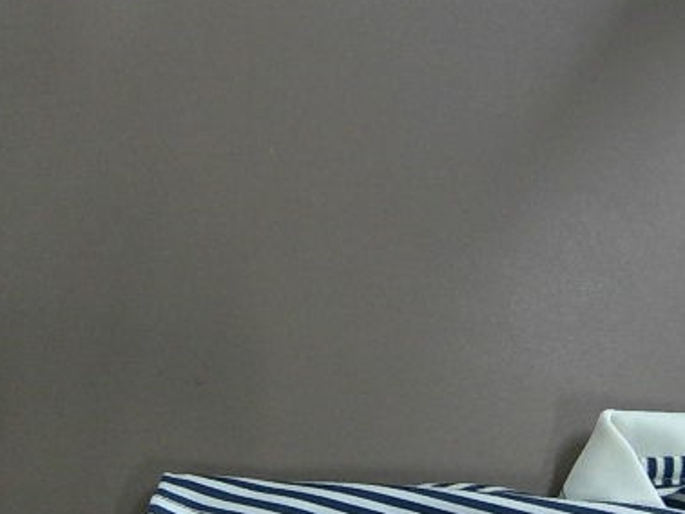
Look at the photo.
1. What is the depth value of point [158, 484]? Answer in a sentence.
Point [158, 484] is at a depth of 291 millimeters.
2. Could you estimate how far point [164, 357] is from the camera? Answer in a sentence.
In camera coordinates, point [164, 357] has a depth of 310 millimeters.
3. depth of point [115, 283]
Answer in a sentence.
Looking through the camera, point [115, 283] is about 318 millimeters away.
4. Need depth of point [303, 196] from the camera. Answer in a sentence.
The range from the camera to point [303, 196] is 345 millimeters.
